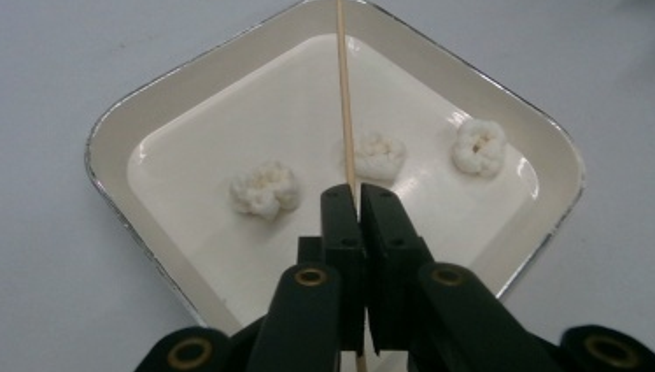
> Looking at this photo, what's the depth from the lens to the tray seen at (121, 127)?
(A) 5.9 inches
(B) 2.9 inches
(A) 5.9 inches
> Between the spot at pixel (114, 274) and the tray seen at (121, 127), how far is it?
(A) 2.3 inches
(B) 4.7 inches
(A) 2.3 inches
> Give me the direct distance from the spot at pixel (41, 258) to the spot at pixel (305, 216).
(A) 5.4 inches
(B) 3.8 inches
(B) 3.8 inches
